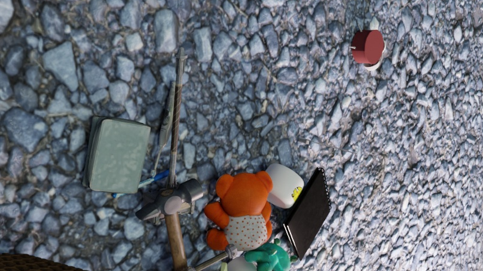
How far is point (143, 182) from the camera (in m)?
1.03
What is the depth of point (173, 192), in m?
0.97
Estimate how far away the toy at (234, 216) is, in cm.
117.3
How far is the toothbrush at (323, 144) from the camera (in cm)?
125.4
